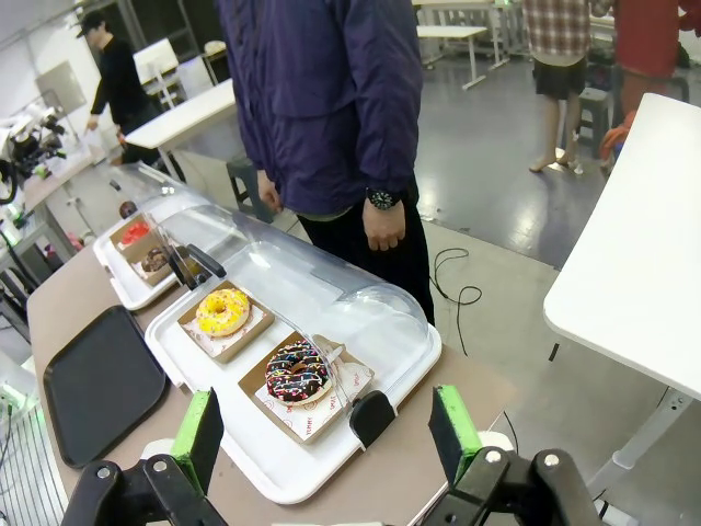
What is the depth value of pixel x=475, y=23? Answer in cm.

Estimated at 374.5 centimeters.

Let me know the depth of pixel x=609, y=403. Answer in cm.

Maybe 114.9 centimeters.

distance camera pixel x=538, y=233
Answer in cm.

Close to 194.1 centimeters.

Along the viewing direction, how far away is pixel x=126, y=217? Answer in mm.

I'd say 1043 millimeters.

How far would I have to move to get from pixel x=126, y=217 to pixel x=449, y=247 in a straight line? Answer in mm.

That's roughly 1502 millimeters.

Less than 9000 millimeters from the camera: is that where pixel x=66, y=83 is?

Yes

